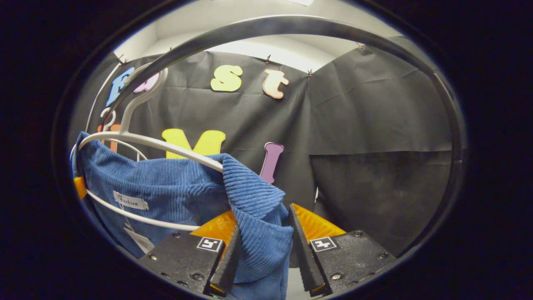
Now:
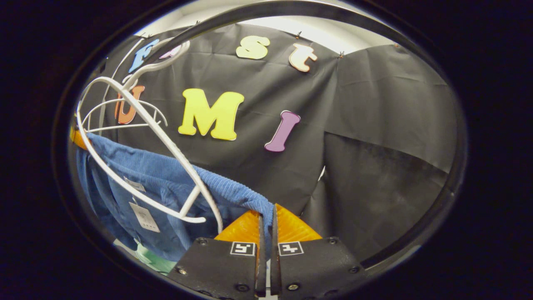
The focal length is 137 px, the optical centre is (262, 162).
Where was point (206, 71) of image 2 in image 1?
[183, 108]
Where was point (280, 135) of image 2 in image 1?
[267, 168]
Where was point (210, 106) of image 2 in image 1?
[192, 147]
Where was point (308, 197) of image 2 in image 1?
hidden
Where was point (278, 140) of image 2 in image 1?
[266, 173]
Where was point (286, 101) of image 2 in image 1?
[267, 132]
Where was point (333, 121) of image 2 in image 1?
[315, 142]
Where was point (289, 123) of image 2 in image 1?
[274, 154]
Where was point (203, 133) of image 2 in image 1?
hidden
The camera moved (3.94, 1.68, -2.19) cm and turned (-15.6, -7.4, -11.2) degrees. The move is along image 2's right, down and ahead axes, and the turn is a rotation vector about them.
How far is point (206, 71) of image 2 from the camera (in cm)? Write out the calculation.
Match in image 1: (183, 108)
Lens distortion: too large to triangulate
Depth by eye: about 53.8 cm
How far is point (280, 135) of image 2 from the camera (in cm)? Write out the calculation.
Match in image 1: (267, 168)
Lens distortion: small
Corrected for the turn = (267, 168) rotated by (15.6, 7.4, 11.2) degrees = (288, 133)
Shift in x = 288 - 280 = 8 px, too small to triangulate
Depth by eye: about 73.4 cm
